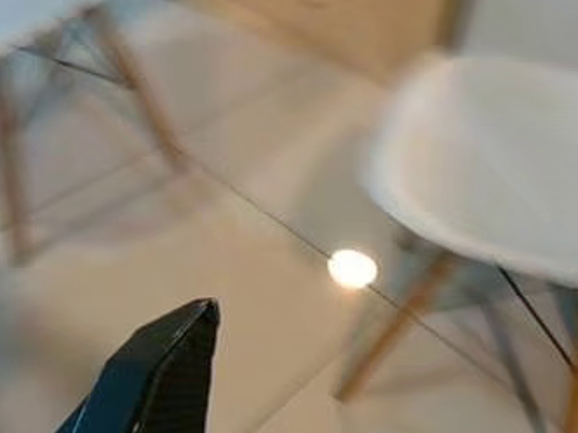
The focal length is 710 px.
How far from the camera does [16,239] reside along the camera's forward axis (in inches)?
45.45

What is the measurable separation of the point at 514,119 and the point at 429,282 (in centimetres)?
25.3

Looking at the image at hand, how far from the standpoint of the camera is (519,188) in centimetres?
82.7

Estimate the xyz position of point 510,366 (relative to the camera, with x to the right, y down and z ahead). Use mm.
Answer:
(348, 234, 1067)

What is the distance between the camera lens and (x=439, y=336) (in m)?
1.094

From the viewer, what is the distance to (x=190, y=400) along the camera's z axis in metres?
0.099

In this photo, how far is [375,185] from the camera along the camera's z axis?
798 millimetres

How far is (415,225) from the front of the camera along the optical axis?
75.5cm

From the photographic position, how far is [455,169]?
830 mm

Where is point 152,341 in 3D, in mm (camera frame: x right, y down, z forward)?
(-18, 17, 98)

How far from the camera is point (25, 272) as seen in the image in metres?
1.111

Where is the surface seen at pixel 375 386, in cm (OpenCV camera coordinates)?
(12.8, 24.9, 101.9)

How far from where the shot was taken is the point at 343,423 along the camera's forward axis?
97.7 centimetres
